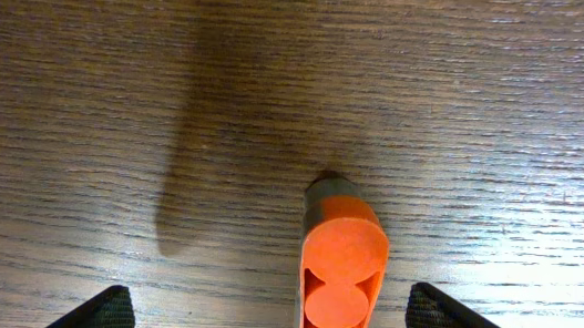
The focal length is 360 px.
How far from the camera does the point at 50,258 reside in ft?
0.338

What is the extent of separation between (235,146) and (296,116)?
0.056 feet

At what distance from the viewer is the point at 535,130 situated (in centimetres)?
8.9

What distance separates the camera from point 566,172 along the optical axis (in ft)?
0.308

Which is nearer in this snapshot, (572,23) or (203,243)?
(572,23)

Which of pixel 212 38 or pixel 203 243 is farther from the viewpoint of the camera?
pixel 203 243

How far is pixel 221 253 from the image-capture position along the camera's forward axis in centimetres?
10.3

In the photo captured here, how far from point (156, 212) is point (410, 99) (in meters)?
0.072

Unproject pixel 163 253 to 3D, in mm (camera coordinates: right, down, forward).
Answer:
(-38, 26, 103)

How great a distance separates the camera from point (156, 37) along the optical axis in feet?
0.262

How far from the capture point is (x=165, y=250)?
0.335ft

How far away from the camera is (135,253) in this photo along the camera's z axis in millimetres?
103

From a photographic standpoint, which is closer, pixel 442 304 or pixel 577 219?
pixel 442 304

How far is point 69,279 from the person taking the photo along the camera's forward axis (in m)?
0.106

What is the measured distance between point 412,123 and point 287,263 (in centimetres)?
5.2

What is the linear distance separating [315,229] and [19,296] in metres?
0.103

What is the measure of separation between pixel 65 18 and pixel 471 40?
0.090 m

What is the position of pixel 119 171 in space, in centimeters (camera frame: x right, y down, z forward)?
(-4.6, 0.2, 9.2)

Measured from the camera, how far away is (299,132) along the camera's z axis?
0.089 meters

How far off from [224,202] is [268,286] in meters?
0.031

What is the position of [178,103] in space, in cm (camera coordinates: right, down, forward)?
(-2.7, -1.5, 8.6)
